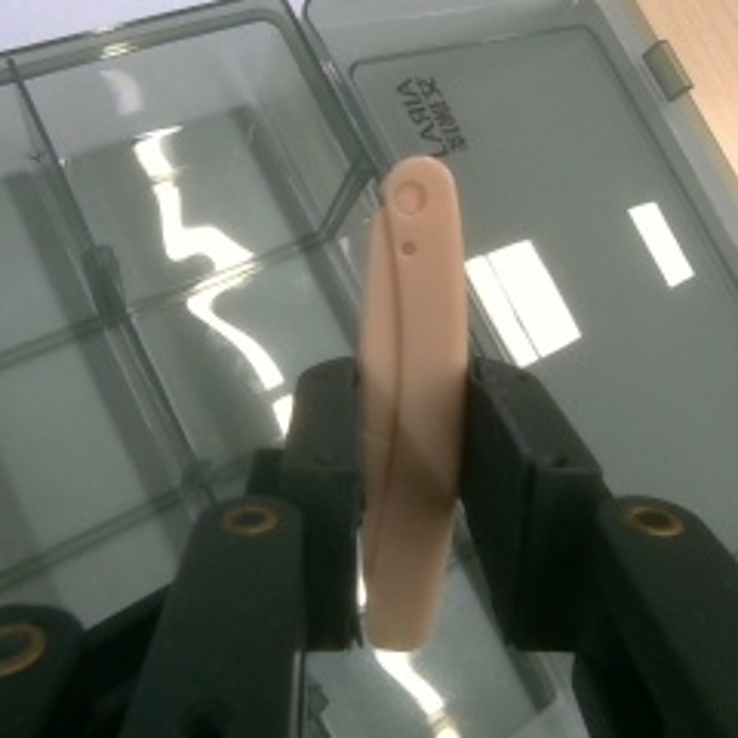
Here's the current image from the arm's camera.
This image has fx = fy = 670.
Taking its longest dimension, the tan plastic stick measures about seven centimetres.
